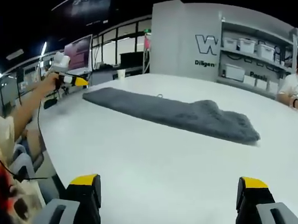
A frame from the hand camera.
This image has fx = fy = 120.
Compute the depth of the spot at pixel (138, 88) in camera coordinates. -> Somewhere near 27.0 inches.
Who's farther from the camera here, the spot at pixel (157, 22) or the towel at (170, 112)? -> My answer is the spot at pixel (157, 22).
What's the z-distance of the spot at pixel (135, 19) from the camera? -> It's 126.3 inches away.
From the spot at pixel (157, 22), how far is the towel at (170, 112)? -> Around 122.4 inches.
